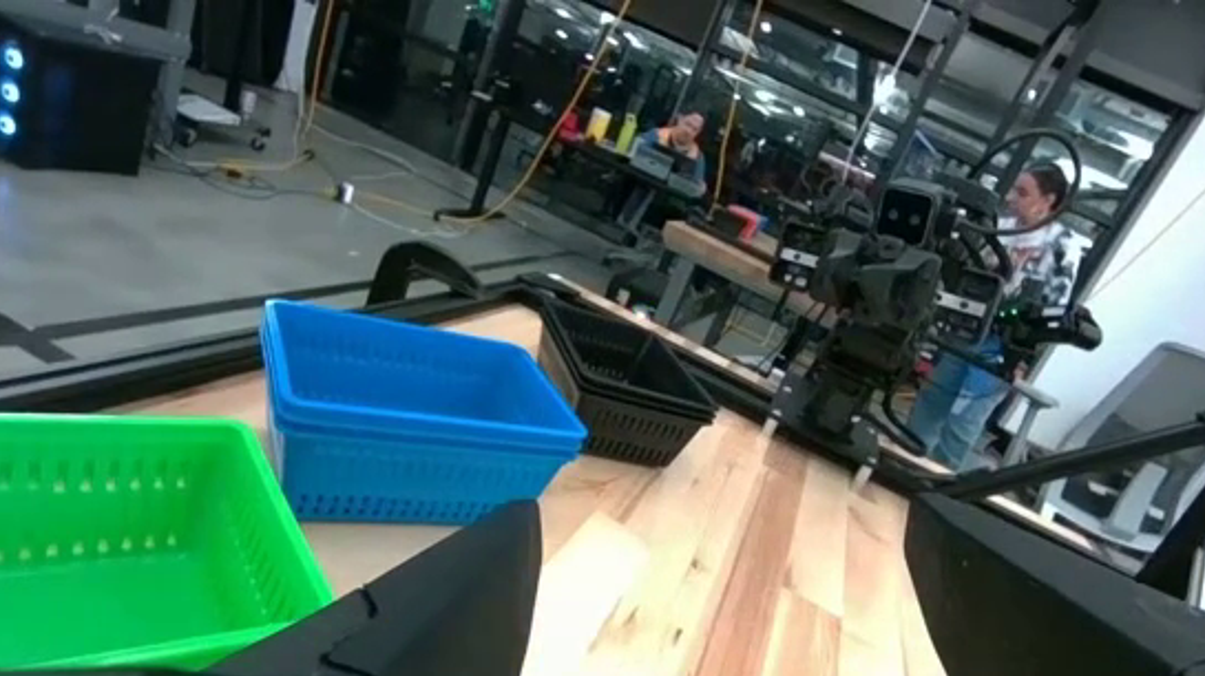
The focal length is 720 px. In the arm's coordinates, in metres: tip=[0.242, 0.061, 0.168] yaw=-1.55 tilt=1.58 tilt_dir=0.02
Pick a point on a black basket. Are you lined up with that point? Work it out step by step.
Black basket: pixel (642, 405)
Going straight down, the gripper lands: below the picture
Gap right in the picture ≈ 0.026 m
Gap up in the picture ≈ 0.390 m
Picture right, in the arm's axes = (cos(yaw), sin(yaw)) = (cos(-1.55), sin(-1.55)) = (0.021, -1.000)
Picture up, in the arm's axes = (-sin(yaw), cos(yaw)) = (1.000, 0.021)
Move = gap right * picture right + gap up * picture up = 0.026 * (0.021, -1.000) + 0.390 * (1.000, 0.021) = (0.391, -0.018) m
Goal = tip + move = (0.242, 0.061) + (0.391, -0.018) = (0.633, 0.043) m
Length of the move = sqrt(0.391^2 + (-0.018)^2) = 0.391 m
Lined up (within 0.02 m)? 0.391 >= 0.02, so no
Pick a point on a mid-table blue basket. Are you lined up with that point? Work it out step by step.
Mid-table blue basket: pixel (425, 427)
Going straight down, the gripper lands: below the picture
Gap right in the picture ≈ -0.084 m
Gap up in the picture ≈ 0.217 m
Picture right, in the arm's axes = (cos(yaw), sin(yaw)) = (cos(-1.55), sin(-1.55)) = (0.021, -1.000)
Picture up, in the arm's axes = (-sin(yaw), cos(yaw)) = (1.000, 0.021)
Move = gap right * picture right + gap up * picture up = -0.084 * (0.021, -1.000) + 0.217 * (1.000, 0.021) = (0.215, 0.089) m
Goal = tip + move = (0.242, 0.061) + (0.215, 0.089) = (0.457, 0.150) m
Length of the move = sqrt(0.215^2 + 0.089^2) = 0.233 m
Lined up (within 0.02 m)? 0.233 >= 0.02, so no
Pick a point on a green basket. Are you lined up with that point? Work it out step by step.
Green basket: pixel (131, 562)
Going straight down, the gripper lands: below the picture
Gap right in the picture ≈ -0.165 m
Gap up in the picture ≈ 0.151 m
Picture right, in the arm's axes = (cos(yaw), sin(yaw)) = (cos(-1.55), sin(-1.55)) = (0.021, -1.000)
Picture up, in the arm's axes = (-sin(yaw), cos(yaw)) = (1.000, 0.021)
Move = gap right * picture right + gap up * picture up = -0.165 * (0.021, -1.000) + 0.151 * (1.000, 0.021) = (0.148, 0.168) m
Goal = tip + move = (0.242, 0.061) + (0.148, 0.168) = (0.390, 0.229) m
Length of the move = sqrt(0.148^2 + 0.168^2) = 0.224 m
Lined up (within 0.02 m)? 0.224 >= 0.02, so no
